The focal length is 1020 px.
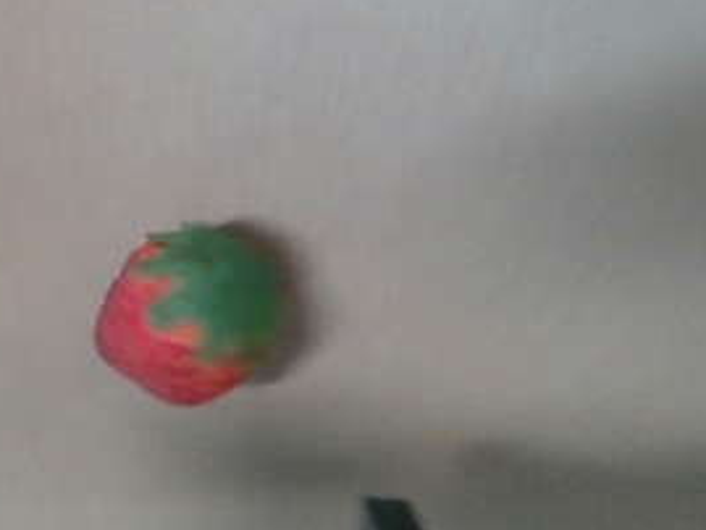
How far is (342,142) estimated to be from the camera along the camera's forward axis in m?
0.188

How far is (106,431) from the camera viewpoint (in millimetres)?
225

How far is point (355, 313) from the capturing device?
19.6 centimetres

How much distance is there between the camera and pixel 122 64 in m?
0.200

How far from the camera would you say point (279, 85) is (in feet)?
0.622

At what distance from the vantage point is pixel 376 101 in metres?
0.184

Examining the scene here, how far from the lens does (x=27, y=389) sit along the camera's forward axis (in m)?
0.230

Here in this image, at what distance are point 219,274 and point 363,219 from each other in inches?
1.12

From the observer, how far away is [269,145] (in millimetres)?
194

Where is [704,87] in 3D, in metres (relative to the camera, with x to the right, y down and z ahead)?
(0.054, -0.028, 0.166)

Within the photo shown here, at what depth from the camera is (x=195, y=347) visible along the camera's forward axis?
0.606 feet

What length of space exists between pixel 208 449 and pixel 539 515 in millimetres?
67

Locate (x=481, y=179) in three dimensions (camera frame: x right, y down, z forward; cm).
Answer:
(2.2, -1.5, 18.2)

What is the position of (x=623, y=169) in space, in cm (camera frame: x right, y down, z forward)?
(4.3, -1.6, 17.4)

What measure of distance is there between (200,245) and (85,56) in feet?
0.161

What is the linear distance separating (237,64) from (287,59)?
0.011m
